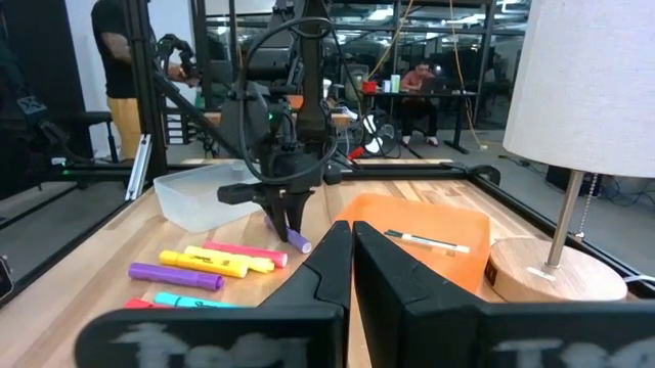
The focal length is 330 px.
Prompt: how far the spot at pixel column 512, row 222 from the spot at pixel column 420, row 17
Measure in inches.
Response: 164.4 in.

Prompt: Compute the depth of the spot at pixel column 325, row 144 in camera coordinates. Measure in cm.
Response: 45.8 cm.

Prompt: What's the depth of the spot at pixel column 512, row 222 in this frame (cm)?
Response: 58.2 cm.

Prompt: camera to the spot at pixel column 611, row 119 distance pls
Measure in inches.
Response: 10.9 in.

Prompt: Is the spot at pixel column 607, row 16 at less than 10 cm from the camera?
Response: No.

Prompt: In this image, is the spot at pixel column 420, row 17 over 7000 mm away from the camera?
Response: No.

